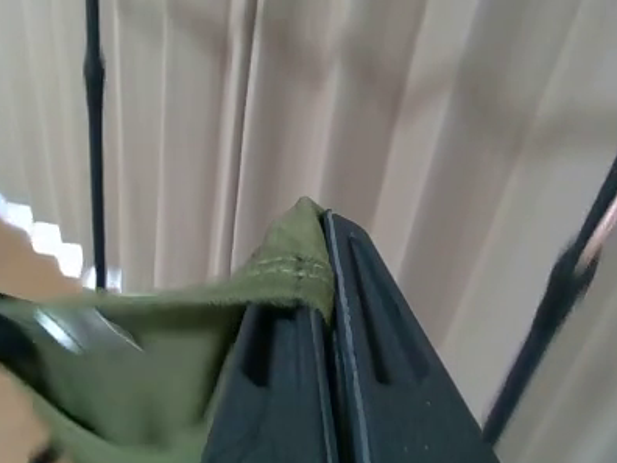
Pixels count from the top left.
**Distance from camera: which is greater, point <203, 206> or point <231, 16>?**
point <203, 206>

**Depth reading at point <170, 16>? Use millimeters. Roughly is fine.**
848mm

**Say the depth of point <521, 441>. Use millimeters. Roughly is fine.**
917mm

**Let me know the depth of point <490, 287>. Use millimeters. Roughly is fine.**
820mm

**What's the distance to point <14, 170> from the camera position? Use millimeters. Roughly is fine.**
1315mm

